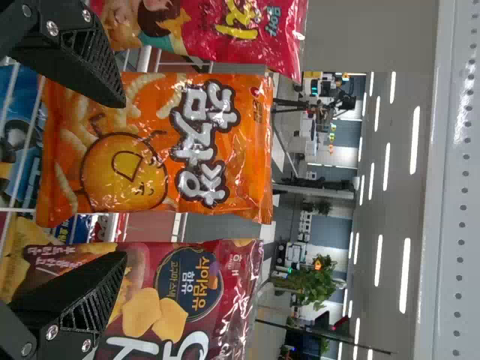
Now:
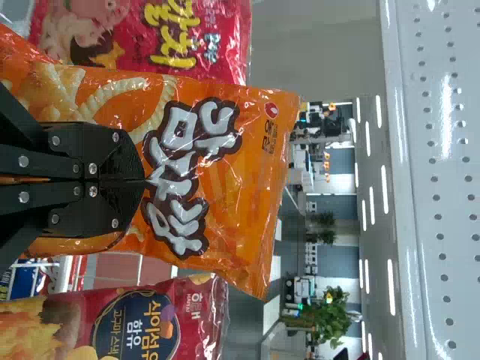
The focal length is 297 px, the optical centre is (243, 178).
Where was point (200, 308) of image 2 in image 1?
[239, 267]
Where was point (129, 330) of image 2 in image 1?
[184, 279]
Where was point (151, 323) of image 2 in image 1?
[201, 275]
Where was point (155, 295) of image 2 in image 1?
[204, 252]
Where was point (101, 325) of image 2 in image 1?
[162, 272]
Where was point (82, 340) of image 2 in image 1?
[147, 283]
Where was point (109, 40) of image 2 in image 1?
[176, 5]
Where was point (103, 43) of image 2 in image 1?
[171, 8]
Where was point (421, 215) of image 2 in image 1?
[452, 204]
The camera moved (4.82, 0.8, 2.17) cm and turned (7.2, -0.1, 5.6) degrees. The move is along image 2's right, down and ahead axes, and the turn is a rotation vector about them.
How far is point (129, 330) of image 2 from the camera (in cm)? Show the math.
Same point in image 1: (184, 279)
Lens distortion: small
Without the rotation = (184, 279) rotated by (-7.2, 0.1, -5.6) degrees = (194, 328)
Parallax in x = 194 − 129 = 65 px
Pixels from centre = 194 − 243 = -49 px
Depth = (focal length × move right − pixels from centre × move ahead) / parallax = (297 × 4.82 − (-49) × 2.17) / 65 = (1431.54 − (-106.33)) / 65 = 1537.87 / 65 = 23.7 cm
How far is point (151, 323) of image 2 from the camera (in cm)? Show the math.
Same point in image 1: (201, 275)
Lens distortion: small
Without the rotation = (201, 275) rotated by (-7.2, 0.1, -5.6) degrees = (211, 322)
Parallax in x = 211 − 151 = 60 px
Pixels from centre = 211 − 243 = -32 px
Depth = (focal length × move right − pixels from centre × move ahead) / parallax = (297 × 4.82 − (-32) × 2.17) / 60 = (1431.54 − (-69.44)) / 60 = 1500.98 / 60 = 25.0 cm
